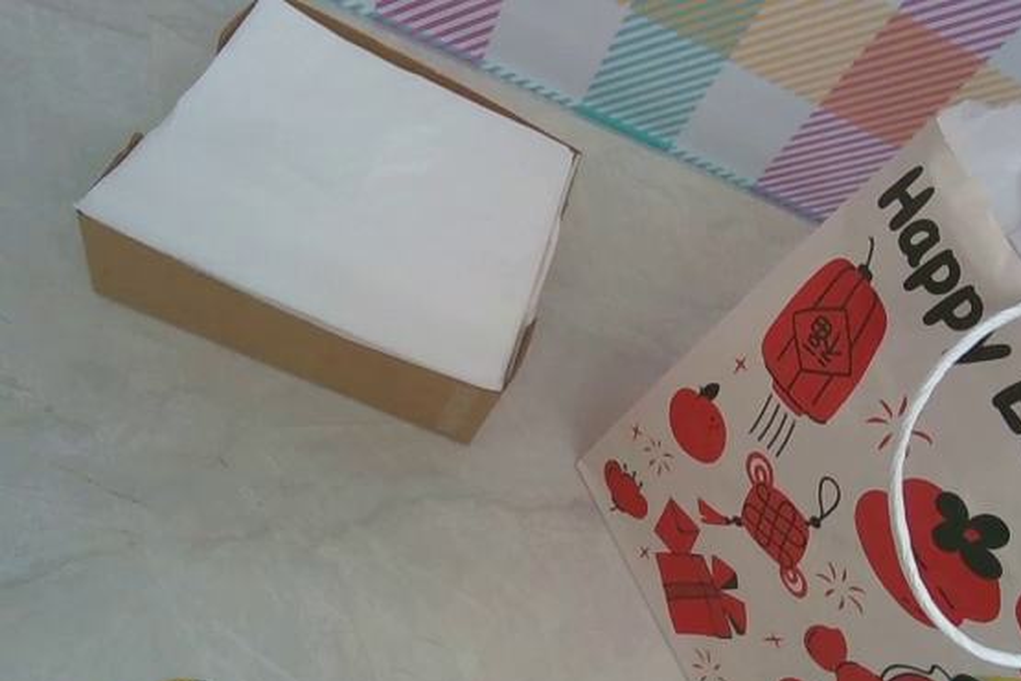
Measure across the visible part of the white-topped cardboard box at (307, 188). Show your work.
Actual size ≈ 20.3 cm
Edge pixels: (161, 127), (541, 286)
Apparent size = √((541 − 161)² + (286 − 127)²) = 412 px
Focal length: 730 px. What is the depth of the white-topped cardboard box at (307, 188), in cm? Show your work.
Distance = focal length × actual size ÷ apparent size = 730 × 20.3 ÷ 412 = 36.0 cm
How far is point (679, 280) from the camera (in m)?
0.542
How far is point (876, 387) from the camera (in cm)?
24.8
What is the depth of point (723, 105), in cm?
59.8
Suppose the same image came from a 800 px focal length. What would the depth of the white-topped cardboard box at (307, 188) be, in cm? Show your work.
Distance = focal length × actual size ÷ apparent size = 800 × 20.3 ÷ 412 = 39.4 cm
